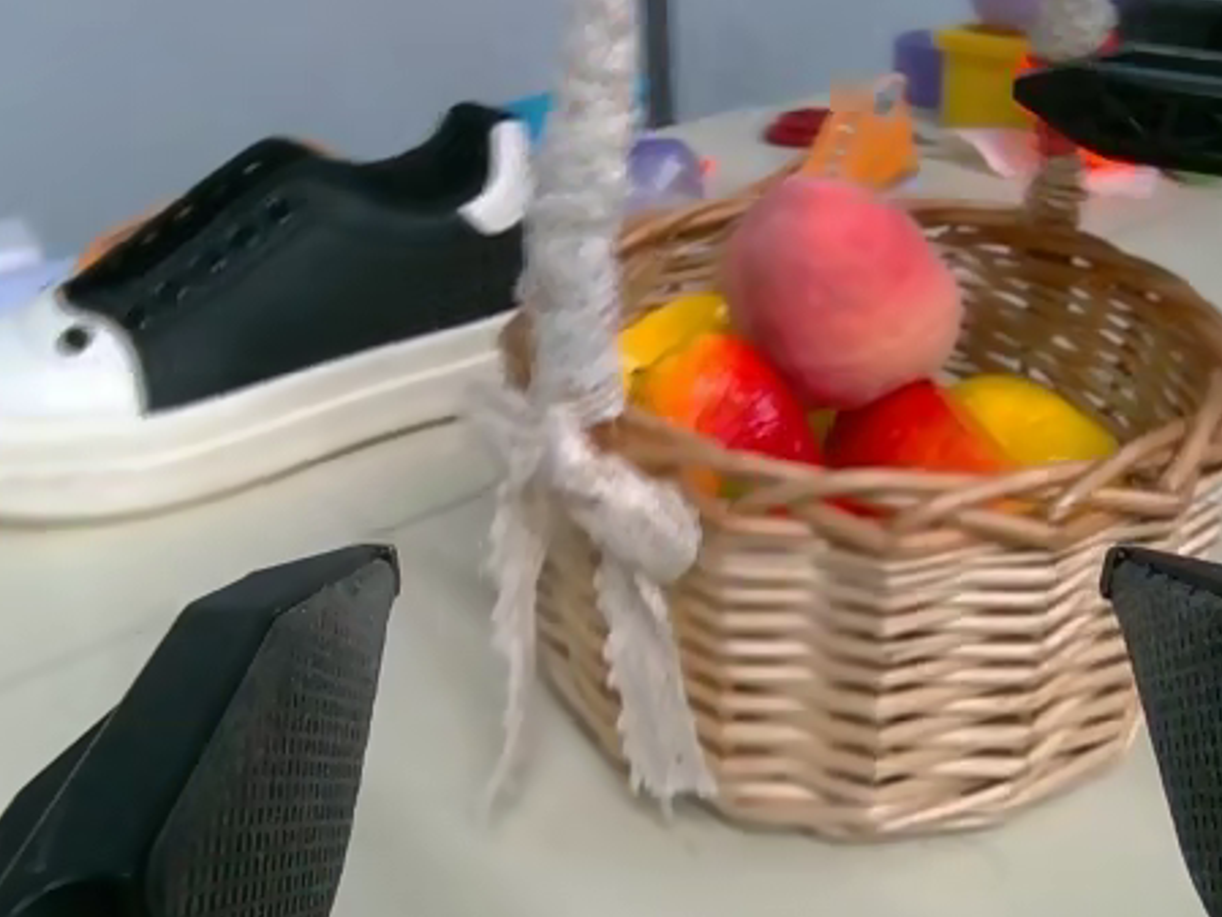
(1) how far away is the peach @ [839, 287] from the camera in this shot
Solution: around 0.277 metres
(2) What's the grasp width for the peach @ [839, 287]?
Solution: around 0.064 metres
